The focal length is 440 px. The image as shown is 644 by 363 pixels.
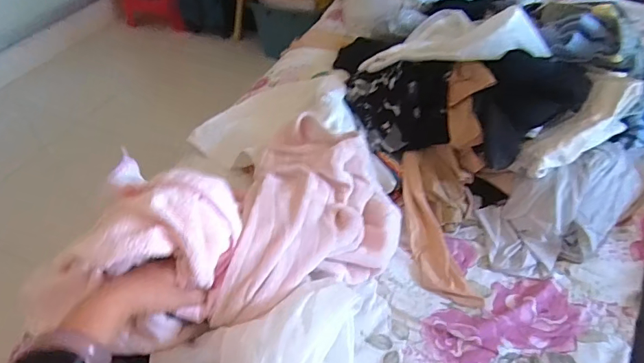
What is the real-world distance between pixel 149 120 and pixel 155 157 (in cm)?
18.9

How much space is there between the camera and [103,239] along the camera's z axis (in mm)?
493

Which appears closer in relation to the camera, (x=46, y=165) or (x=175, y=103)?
(x=46, y=165)

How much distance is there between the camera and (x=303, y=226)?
1.955 feet

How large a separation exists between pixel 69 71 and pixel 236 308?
1.926 meters

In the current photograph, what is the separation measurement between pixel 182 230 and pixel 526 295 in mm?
481

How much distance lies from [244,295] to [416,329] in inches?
9.54

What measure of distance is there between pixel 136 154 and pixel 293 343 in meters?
1.994

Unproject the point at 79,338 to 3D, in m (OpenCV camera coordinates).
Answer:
(-0.215, 0.139, 0.390)

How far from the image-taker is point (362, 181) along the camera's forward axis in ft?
2.312

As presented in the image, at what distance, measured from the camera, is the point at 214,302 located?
53.4 cm

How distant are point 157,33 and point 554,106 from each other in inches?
76.57

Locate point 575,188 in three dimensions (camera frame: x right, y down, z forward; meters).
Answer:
(0.392, 0.010, 0.681)

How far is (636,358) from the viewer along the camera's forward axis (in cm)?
56.7

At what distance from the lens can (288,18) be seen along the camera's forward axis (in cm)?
188.0

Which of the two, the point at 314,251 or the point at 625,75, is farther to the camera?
the point at 625,75

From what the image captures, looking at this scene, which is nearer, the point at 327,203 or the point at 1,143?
the point at 327,203

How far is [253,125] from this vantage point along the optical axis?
84.9 centimetres

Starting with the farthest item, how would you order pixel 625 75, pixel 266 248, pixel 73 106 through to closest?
1. pixel 73 106
2. pixel 625 75
3. pixel 266 248

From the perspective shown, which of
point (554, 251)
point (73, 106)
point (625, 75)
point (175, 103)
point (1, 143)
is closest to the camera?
point (554, 251)

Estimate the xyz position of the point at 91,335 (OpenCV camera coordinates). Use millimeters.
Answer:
(-209, 140, 399)

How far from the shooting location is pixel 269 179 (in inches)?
26.18

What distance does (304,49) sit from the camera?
113.3 centimetres
